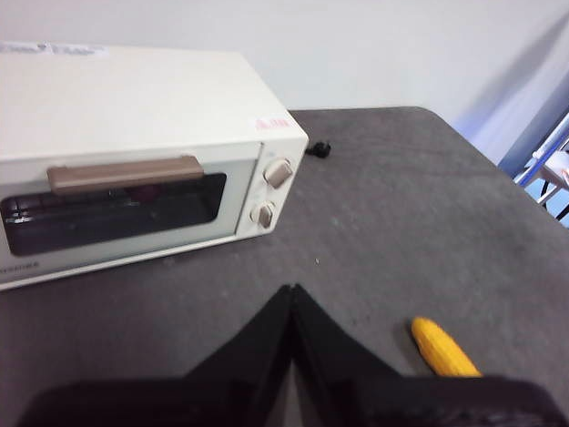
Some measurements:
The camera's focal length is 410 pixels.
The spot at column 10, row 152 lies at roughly 347 mm from the camera.
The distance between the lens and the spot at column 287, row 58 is 856 mm.
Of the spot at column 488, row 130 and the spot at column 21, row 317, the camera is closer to the spot at column 21, row 317.
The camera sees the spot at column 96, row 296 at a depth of 500 mm.
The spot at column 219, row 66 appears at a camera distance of 557 mm.
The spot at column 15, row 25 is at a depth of 600 mm.
